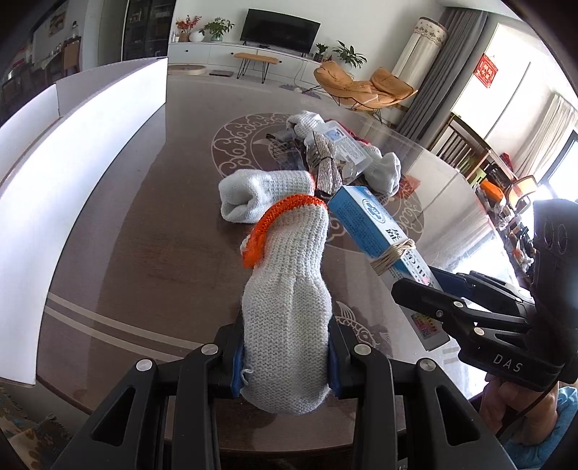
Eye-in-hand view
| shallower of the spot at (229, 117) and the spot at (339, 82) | spot at (229, 117) |
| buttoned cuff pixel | Not in this picture |
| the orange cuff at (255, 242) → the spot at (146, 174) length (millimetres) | 193 |
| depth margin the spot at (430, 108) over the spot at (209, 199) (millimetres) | 1524 |
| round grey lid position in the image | No round grey lid in this image |
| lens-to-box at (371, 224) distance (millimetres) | 161 |
